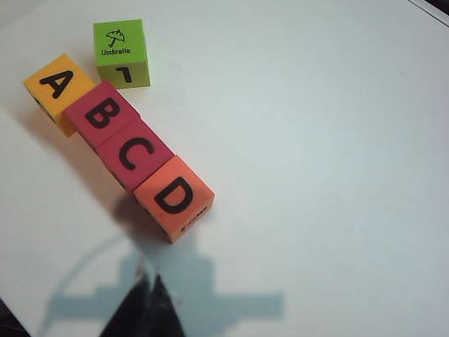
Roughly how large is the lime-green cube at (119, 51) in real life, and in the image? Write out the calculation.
True size ≈ 6.9 cm
Edges: (117, 21), (123, 88)
Size in the image = sqrt((123 - 117)^2 + (88 - 21)^2) = 67 px
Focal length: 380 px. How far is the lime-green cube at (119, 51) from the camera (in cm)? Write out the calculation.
Distance from the camera = focal length * true size / size in the image = 380 * 6.9 / 67 = 39.1 cm
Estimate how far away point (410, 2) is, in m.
0.47
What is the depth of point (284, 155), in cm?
39.3
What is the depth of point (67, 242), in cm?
35.6
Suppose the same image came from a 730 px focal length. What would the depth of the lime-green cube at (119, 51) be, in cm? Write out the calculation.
Distance from the camera = focal length * true size / size in the image = 730 * 6.9 / 67 = 75.2 cm
